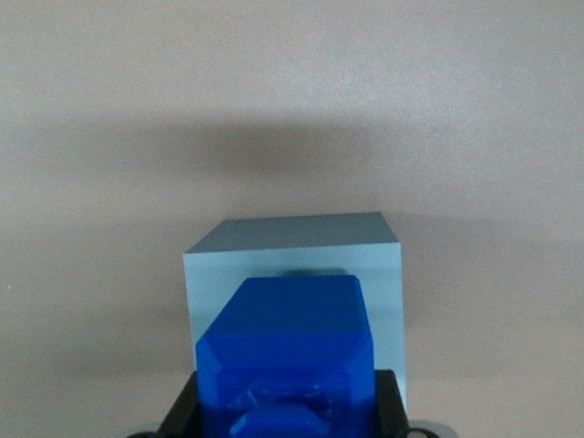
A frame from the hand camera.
Depth of the point at (x=65, y=384) from the viewer? [cm] Just the number. 31.3
Depth comparison between the light cube near (x=297, y=249) and the point at (x=208, y=236): which is farther? point at (x=208, y=236)
Report the point-to-point distance between the light cube near (x=297, y=249) and the point at (x=470, y=164). [cm] Just the number. 12.4
what is distance of the point at (x=130, y=171) to the camera
[cm] Just the number. 29.1
between the point at (x=229, y=364) and the point at (x=209, y=200) which is further from camera point at (x=209, y=200)
Estimate depth: the point at (x=470, y=164). [cm] Just the number. 27.8
